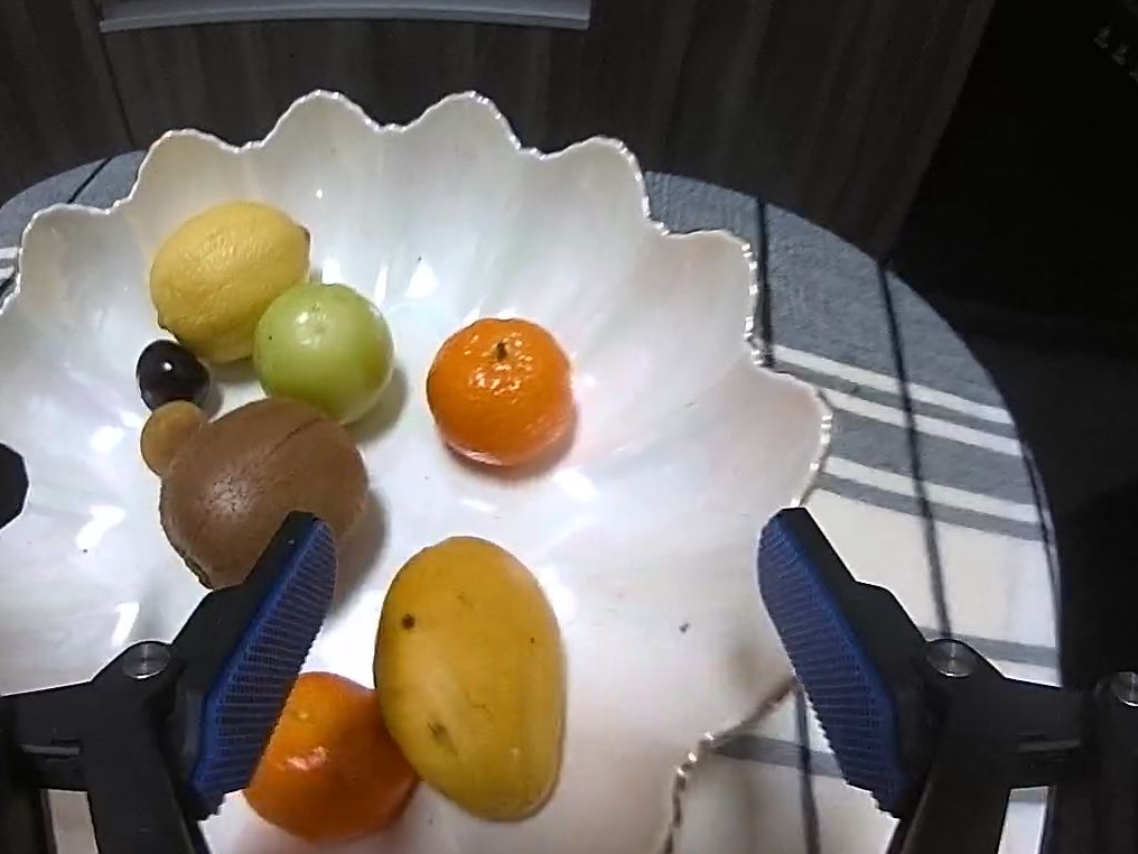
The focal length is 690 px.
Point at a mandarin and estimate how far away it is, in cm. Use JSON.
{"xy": [500, 389], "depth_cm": 20.7}
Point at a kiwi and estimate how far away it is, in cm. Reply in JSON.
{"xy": [262, 490], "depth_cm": 16.5}
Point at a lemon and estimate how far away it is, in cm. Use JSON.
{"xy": [229, 277], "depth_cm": 21.5}
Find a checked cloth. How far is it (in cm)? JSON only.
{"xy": [906, 415], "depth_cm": 25.8}
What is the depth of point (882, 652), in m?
0.075
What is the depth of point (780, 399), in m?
0.182
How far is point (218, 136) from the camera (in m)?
0.771
